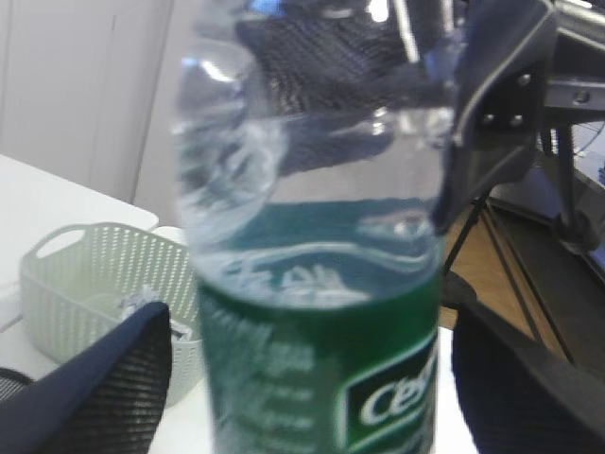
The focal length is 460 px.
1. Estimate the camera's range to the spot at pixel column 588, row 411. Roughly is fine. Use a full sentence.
The camera sees the spot at pixel column 588, row 411 at a depth of 71 millimetres.
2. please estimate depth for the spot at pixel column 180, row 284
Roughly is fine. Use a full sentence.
Relative to the camera, the spot at pixel column 180, row 284 sits at a depth of 593 millimetres.
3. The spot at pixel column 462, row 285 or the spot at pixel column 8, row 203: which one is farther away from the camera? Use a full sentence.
Of the spot at pixel column 462, row 285 and the spot at pixel column 8, row 203, the more distant from the viewpoint is the spot at pixel column 462, row 285.
